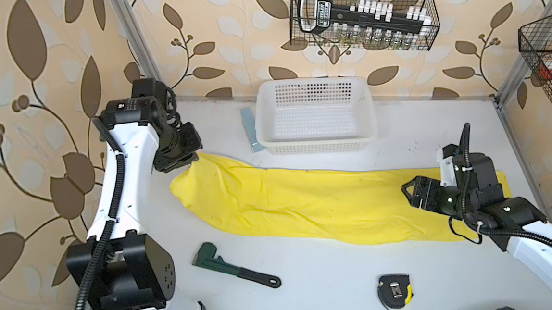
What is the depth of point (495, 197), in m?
0.613
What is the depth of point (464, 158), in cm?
60.9
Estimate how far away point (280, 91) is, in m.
1.153
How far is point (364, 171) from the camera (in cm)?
103.7
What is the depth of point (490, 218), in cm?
56.9
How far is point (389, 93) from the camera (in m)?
1.246
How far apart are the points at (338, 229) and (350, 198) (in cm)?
9.6
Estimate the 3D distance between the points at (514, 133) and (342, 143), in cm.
62.5
